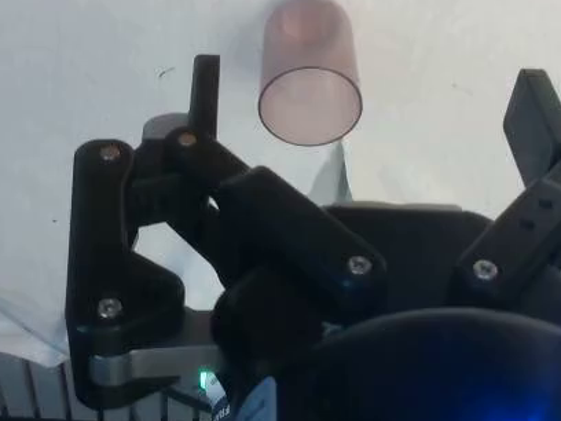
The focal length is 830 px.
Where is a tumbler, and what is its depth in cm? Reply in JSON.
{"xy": [308, 69], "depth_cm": 53.7}
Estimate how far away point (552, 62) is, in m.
0.622
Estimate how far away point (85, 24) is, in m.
0.619
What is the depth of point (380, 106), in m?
0.660
